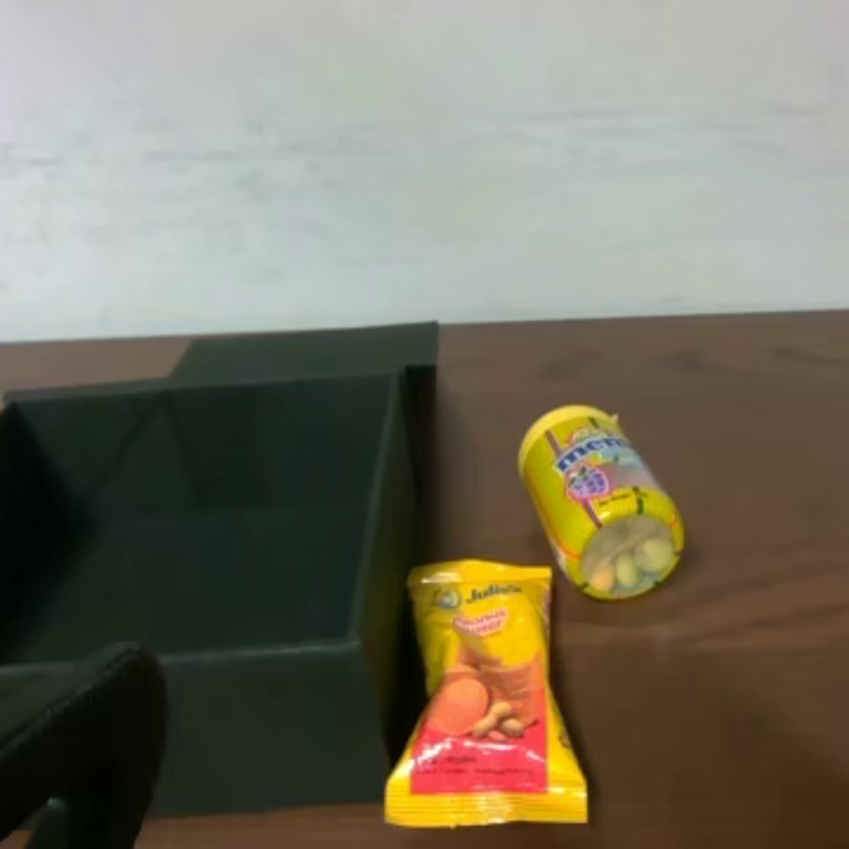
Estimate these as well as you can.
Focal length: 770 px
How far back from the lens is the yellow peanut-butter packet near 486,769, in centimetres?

24.9 centimetres.

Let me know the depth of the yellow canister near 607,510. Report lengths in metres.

0.313 metres.

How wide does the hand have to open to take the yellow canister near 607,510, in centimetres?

5.0 centimetres.

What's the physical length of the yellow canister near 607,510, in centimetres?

9.4 centimetres.

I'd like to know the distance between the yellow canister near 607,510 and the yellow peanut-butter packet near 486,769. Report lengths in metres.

0.110 metres.

